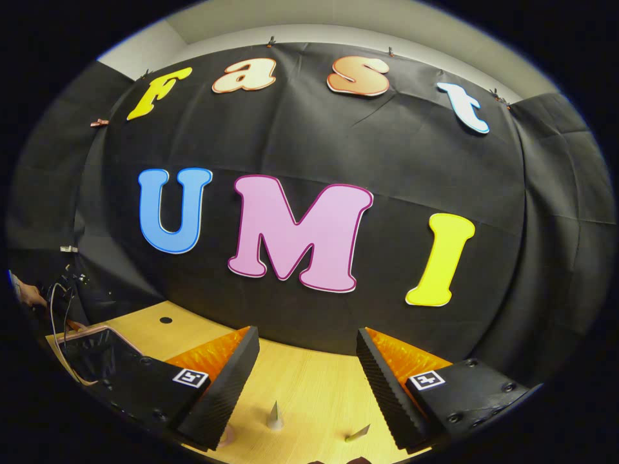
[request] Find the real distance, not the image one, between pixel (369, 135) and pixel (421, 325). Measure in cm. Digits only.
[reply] 64.8
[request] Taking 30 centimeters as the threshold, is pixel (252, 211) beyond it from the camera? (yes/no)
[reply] Yes
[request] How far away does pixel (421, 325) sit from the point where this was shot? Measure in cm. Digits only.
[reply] 50.8
